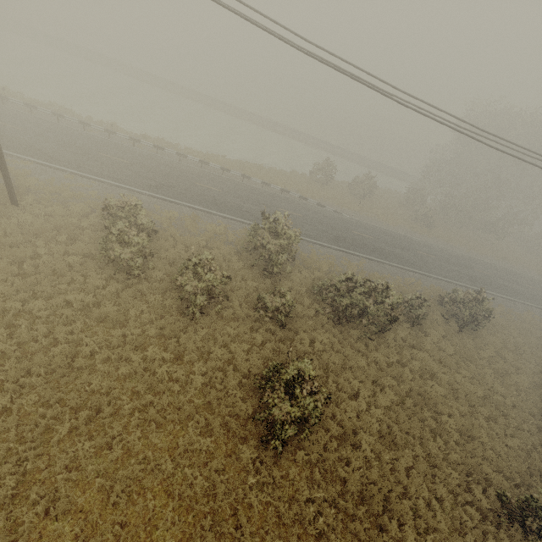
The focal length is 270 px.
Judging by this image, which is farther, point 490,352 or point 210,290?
point 490,352

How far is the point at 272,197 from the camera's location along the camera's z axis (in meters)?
25.5

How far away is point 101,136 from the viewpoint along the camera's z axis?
23.5m

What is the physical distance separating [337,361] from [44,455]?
441 inches

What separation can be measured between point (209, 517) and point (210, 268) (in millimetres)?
8915

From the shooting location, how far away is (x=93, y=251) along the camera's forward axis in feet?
44.4

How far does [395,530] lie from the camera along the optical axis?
8867 millimetres

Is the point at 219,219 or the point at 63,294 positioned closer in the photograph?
the point at 63,294

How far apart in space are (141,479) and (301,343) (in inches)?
331

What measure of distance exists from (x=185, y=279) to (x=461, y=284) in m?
25.3

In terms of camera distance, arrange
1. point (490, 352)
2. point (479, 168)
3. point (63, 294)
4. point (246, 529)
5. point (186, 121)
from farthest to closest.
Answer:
point (186, 121) > point (479, 168) > point (490, 352) > point (63, 294) > point (246, 529)

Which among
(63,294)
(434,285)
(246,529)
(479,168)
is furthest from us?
(479,168)

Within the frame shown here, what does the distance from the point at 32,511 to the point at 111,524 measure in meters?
1.94

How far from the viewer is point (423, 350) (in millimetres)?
16375

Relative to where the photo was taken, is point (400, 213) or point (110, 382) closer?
point (110, 382)

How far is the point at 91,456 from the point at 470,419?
53.0ft

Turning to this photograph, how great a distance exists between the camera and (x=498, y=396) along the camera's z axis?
1501 centimetres

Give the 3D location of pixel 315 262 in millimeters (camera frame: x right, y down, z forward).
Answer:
(3245, -587, 19781)

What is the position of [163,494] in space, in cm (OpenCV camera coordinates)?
(-313, 653, 793)

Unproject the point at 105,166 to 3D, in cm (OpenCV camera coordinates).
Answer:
(-1210, -765, 1981)

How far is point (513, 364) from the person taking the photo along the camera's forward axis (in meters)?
18.4

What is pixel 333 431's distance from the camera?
1069cm
